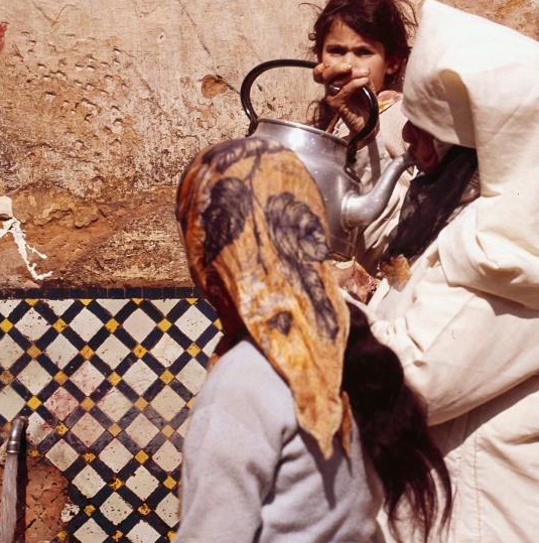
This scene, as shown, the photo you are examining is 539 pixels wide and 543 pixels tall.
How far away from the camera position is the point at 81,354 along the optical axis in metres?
3.95

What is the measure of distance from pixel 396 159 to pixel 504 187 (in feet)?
1.32

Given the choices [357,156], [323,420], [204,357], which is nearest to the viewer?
[323,420]

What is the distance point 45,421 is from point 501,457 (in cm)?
196

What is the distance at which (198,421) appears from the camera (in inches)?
72.8

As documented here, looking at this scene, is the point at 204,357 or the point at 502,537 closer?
the point at 502,537

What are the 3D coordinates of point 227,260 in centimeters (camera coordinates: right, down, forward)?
(-7, -2, 188)

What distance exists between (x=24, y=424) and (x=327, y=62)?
5.01 feet

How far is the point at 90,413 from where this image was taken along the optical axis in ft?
12.9

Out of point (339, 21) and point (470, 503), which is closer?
point (470, 503)

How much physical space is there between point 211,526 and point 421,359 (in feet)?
2.04

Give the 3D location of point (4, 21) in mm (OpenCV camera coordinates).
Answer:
(-882, -831, 3988)

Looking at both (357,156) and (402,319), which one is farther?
(357,156)

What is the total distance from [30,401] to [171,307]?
0.55 meters

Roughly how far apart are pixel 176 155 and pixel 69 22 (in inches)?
22.4

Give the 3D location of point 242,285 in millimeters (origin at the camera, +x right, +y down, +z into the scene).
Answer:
(-42, 21, 1869)

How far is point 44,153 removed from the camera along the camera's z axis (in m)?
4.03

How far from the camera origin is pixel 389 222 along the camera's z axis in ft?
9.22

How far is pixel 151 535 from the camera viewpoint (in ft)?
12.9

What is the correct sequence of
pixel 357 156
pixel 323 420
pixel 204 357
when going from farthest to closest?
pixel 204 357 > pixel 357 156 > pixel 323 420

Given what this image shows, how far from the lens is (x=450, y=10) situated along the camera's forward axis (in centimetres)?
254

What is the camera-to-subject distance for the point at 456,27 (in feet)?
7.98

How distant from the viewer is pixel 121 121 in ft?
13.1
